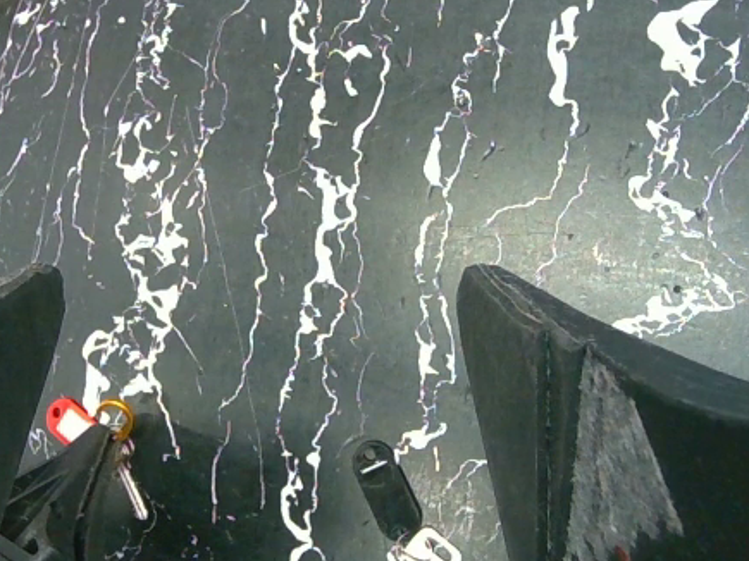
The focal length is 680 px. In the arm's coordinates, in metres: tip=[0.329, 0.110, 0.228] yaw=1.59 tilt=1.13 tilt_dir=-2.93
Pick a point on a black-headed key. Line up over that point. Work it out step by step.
Black-headed key: at (383, 487)
Going straight down, the gripper lands at: (428, 315)
Gap right in the picture: about -0.027 m
Gap up in the picture: about -0.085 m
Picture right, in the arm's axes = (cos(yaw), sin(yaw)) = (cos(1.59), sin(1.59)) = (-0.019, 1.000)
Picture up, in the arm's axes = (-sin(yaw), cos(yaw)) = (-1.000, -0.019)
Move = gap right * picture right + gap up * picture up = -0.027 * (-0.019, 1.000) + (-0.085) * (-1.000, -0.019) = (0.086, -0.025) m
New position = tip + move = (0.329, 0.110) + (0.086, -0.025) = (0.415, 0.085) m
Length of the move = sqrt(0.086^2 + (-0.025)^2) = 0.090 m
Lined up before the move (within 0.02 m)? 0.090 >= 0.02, so no
